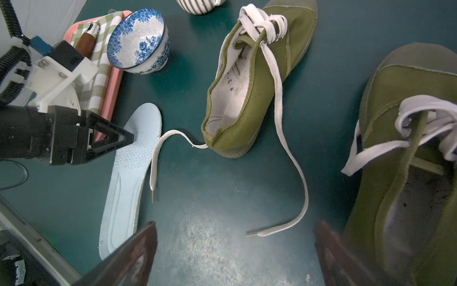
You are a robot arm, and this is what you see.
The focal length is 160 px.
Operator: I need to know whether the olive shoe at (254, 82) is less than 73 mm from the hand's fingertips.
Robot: no
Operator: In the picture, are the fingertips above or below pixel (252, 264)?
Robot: above
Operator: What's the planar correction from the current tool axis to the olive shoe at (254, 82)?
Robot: right 28 mm, then up 60 mm
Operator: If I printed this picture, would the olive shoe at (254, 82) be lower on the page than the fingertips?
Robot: no
